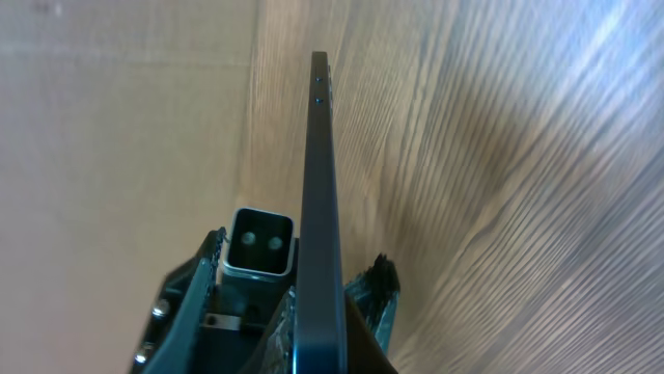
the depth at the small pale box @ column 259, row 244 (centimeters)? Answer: 21.3
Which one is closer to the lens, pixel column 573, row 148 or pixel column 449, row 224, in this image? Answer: pixel column 573, row 148
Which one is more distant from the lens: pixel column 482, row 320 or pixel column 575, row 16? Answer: pixel column 482, row 320
